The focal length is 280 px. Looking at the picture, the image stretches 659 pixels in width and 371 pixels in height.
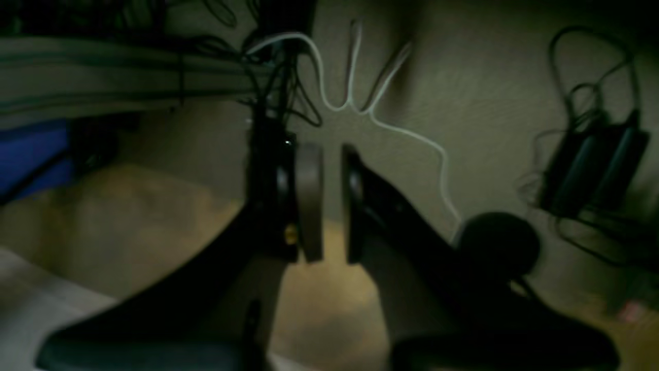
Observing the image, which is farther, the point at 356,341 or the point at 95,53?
the point at 356,341

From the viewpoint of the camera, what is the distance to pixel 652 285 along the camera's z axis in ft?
2.266

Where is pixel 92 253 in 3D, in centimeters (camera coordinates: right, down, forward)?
(-84.9, 24.3, 100.1)

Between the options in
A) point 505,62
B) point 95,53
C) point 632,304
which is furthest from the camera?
point 632,304

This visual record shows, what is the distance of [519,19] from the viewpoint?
57.7cm

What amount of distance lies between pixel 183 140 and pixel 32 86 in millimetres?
689

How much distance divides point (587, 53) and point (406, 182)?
1.504ft

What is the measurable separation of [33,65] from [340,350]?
0.985m

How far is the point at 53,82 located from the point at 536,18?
769 mm

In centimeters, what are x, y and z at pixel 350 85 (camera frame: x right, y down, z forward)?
(4.8, -23.8, 66.9)

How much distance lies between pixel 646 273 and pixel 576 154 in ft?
1.239

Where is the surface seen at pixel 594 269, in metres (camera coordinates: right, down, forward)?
(0.672, 0.212, 0.706)

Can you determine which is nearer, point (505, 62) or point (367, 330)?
point (505, 62)

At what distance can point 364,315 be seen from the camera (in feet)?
2.816

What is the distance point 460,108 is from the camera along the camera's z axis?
65.2 cm

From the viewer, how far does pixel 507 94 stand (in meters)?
0.626

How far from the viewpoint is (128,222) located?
934mm

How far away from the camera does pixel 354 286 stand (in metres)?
0.832

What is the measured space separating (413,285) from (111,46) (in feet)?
0.916

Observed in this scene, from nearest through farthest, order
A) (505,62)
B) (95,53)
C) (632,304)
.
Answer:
(95,53)
(505,62)
(632,304)

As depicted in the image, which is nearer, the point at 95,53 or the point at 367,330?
the point at 95,53

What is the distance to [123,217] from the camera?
0.931m

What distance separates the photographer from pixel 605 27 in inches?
21.75
